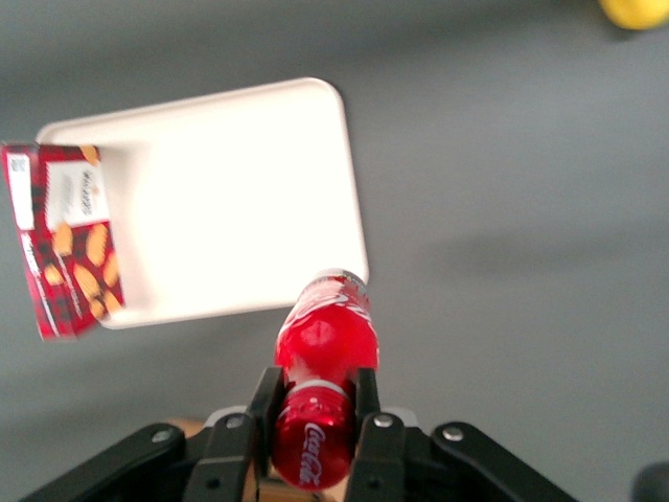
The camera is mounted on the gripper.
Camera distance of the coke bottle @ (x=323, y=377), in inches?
about 5.8 in
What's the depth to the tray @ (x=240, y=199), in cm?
about 48.7 cm
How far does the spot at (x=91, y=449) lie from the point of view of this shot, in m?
about 0.570 m
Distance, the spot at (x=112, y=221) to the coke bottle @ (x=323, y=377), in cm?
about 45.2 cm
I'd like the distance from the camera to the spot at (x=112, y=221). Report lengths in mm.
about 496 mm
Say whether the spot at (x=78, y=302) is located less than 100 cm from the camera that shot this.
yes
